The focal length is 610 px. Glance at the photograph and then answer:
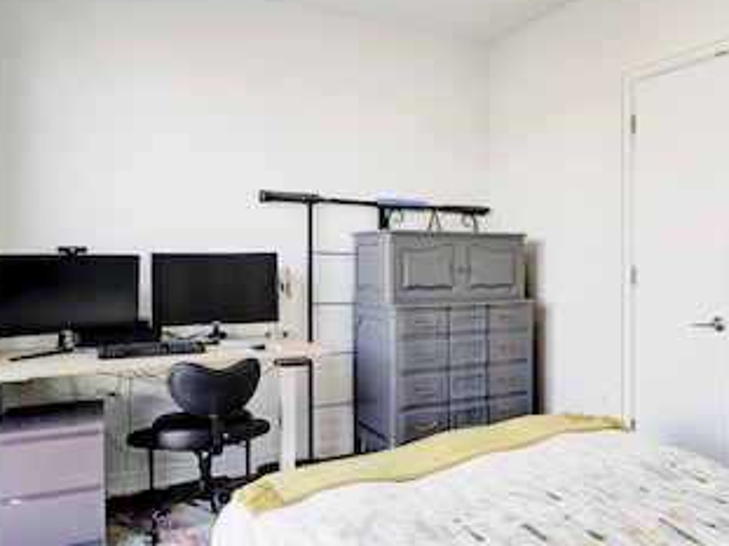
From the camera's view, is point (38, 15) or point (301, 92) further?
point (301, 92)

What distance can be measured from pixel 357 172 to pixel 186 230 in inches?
44.8

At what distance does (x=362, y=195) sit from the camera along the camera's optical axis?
155 inches

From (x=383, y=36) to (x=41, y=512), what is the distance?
127 inches

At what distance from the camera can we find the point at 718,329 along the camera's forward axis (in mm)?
2808

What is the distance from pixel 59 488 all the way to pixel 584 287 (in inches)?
112

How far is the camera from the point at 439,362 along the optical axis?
348 centimetres

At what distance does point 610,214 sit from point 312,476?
2378 mm

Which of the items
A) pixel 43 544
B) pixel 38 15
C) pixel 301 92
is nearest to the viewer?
pixel 43 544

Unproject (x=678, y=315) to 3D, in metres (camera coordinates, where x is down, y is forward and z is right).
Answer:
(0.21, 3.01, 1.60)

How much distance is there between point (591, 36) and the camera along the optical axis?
11.3 ft

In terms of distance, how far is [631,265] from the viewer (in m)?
3.25

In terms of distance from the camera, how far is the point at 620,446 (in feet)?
6.66

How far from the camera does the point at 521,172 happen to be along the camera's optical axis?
4045 mm

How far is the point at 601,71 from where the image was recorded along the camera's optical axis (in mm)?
3387

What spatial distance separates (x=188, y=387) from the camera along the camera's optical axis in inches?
105

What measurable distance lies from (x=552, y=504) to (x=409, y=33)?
10.9ft

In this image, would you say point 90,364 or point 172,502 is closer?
point 90,364

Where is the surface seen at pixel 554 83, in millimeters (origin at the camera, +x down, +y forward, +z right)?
(-1221, 3735, 1221)

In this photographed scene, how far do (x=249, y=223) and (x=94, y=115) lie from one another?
1.00m

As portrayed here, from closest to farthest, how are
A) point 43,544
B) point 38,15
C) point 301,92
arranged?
point 43,544, point 38,15, point 301,92

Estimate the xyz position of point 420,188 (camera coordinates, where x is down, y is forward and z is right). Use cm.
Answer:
(-60, 414, 40)

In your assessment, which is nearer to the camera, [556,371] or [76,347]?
[76,347]
